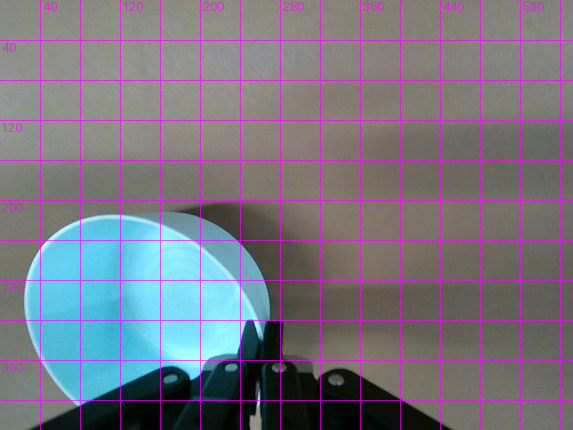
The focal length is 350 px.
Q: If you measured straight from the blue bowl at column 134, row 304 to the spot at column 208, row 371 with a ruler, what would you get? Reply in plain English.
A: About 0.096 m apart.
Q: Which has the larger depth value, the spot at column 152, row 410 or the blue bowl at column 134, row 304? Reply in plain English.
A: It's the blue bowl at column 134, row 304.
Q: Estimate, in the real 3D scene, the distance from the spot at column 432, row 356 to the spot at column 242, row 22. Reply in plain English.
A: The distance is about 0.197 m.
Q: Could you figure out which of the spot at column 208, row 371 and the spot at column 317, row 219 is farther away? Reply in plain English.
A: The spot at column 317, row 219 is further.
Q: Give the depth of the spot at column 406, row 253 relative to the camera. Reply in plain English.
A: That's 0.175 m.
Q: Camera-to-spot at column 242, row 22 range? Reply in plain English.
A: Estimated at 0.157 m.
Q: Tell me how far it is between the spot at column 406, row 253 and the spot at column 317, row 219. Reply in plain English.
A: Somewhere around 0.048 m.
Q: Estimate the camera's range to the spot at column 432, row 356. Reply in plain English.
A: The depth is 0.191 m.
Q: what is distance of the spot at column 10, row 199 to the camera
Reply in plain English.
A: The camera is 0.209 m from the spot at column 10, row 199.
